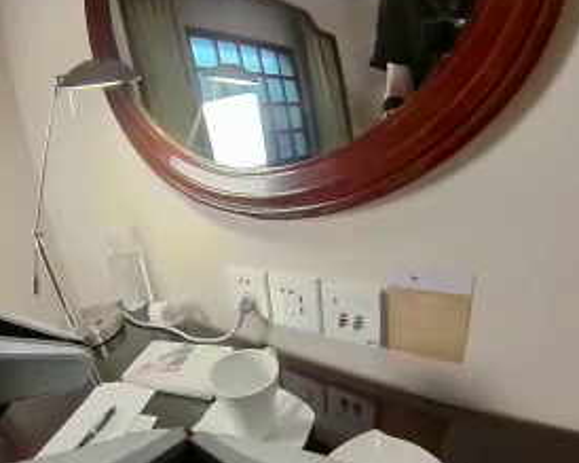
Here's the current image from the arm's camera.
In camera coordinates, the cup @ (246, 377) has a depth of thirty-seven centimetres.
In camera coordinates, the surface at (98, 252) has a depth of eighty-nine centimetres.
In camera coordinates, the surface at (201, 157) has a depth of fifty-one centimetres.
